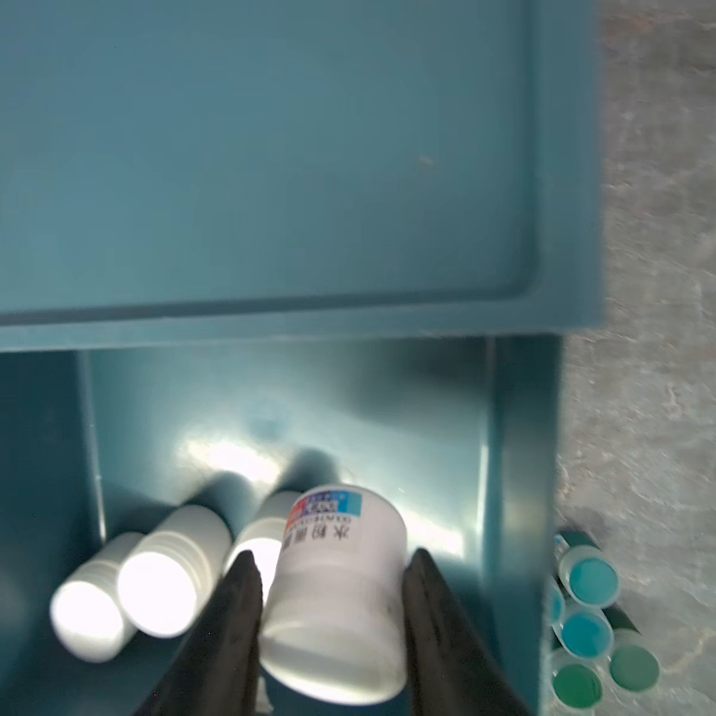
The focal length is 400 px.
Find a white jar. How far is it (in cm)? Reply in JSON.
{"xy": [342, 600], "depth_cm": 7.6}
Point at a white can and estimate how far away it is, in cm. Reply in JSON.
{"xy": [95, 630], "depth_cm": 15.8}
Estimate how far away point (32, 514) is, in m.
0.156
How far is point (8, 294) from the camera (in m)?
0.103
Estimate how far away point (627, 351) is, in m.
0.281
